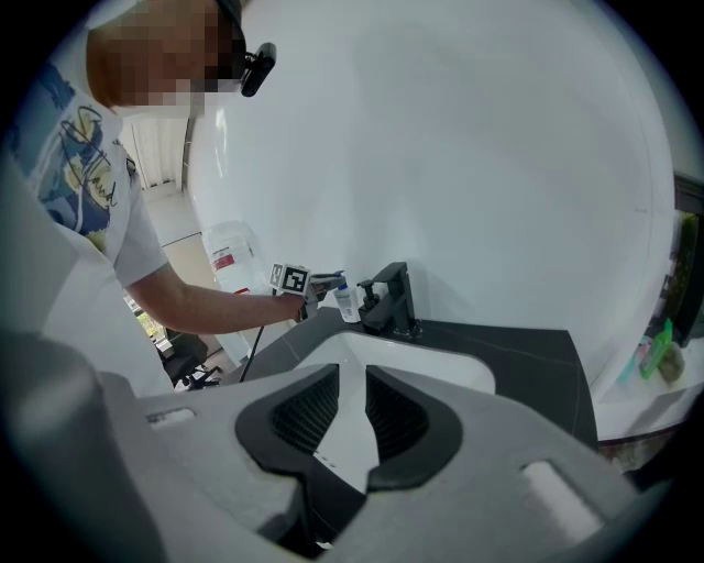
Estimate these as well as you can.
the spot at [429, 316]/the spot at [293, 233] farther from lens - The spot at [293, 233].
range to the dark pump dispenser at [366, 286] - 17.0 inches.
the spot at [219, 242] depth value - 29.7 inches.
